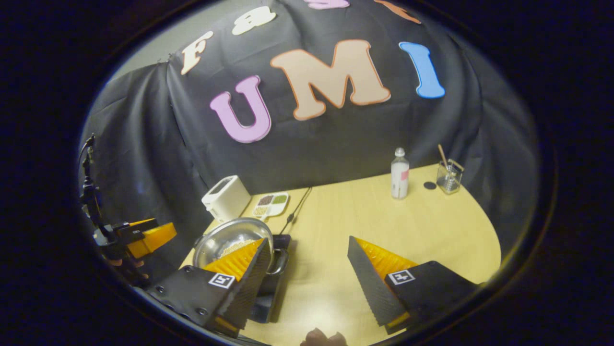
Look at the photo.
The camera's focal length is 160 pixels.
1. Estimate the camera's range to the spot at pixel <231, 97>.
47.9 centimetres.
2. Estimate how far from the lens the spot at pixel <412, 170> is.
58.4 centimetres.
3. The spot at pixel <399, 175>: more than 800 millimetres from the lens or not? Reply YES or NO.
NO.
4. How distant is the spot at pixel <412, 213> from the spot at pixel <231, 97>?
80.4 centimetres.
